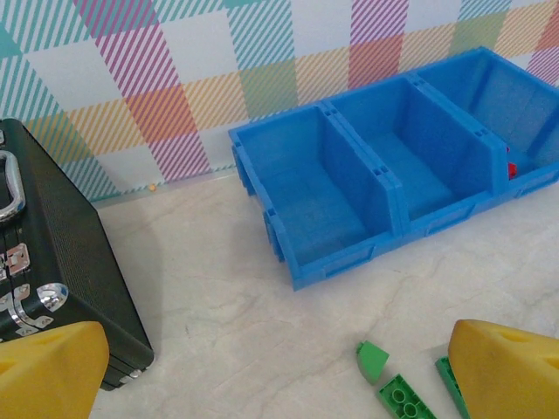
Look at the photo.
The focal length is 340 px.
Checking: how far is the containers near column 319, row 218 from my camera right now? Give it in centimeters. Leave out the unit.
52.9
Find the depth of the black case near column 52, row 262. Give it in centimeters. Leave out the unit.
27.9
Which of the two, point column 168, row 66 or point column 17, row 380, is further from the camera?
point column 168, row 66
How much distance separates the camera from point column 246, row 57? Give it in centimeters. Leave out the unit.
49.9
